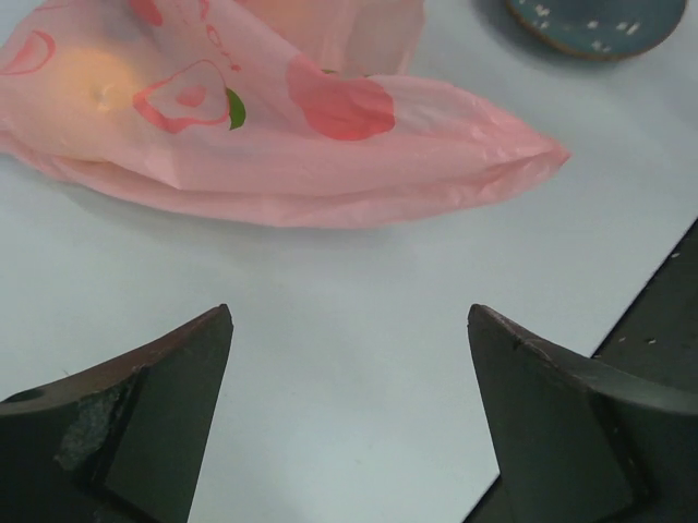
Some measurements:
So how far away from us is the yellow-orange fruit seen at column 96, row 82 in this picture, in mm? Digits only. Answer: 320
So how far away from us is the surface at column 593, row 128 in this picture, in mm? Digits only. Answer: 435
So how far away from us is the surface at column 364, row 457 in this picture, in mm? Digits only. Answer: 358
So how far away from us is the surface at column 378, row 262 in this picture, in mm? Digits only. Answer: 391
So how far away from us is the surface at column 636, row 452 in this picture, in mm? Digits only. Answer: 62
